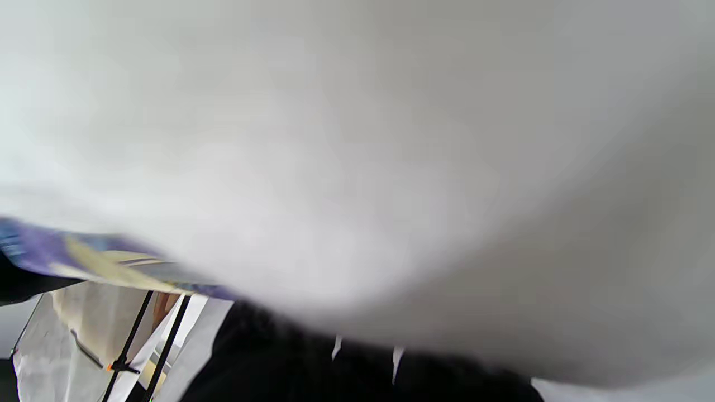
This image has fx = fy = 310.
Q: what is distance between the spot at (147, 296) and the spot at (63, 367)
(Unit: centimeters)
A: About 61.6 cm, straight-line.
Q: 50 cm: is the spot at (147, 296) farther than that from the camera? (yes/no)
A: Yes.
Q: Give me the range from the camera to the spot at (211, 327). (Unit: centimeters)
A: It's roughly 83.1 cm from the lens.
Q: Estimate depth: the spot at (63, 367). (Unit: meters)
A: Roughly 1.368 m.
